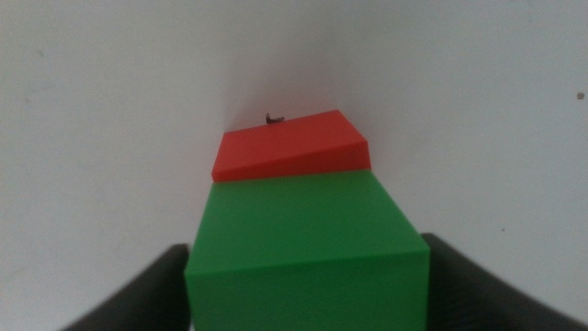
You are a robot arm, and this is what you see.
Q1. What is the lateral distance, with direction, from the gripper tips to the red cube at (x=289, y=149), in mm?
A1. left by 6 mm

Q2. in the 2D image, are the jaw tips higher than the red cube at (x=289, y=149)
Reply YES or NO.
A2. NO

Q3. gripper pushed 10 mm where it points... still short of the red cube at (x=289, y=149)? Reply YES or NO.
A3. YES

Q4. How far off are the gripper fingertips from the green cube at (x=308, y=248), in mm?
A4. approx. 29 mm

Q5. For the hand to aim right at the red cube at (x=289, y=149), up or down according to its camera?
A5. up

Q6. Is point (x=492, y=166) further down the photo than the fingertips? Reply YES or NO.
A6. NO

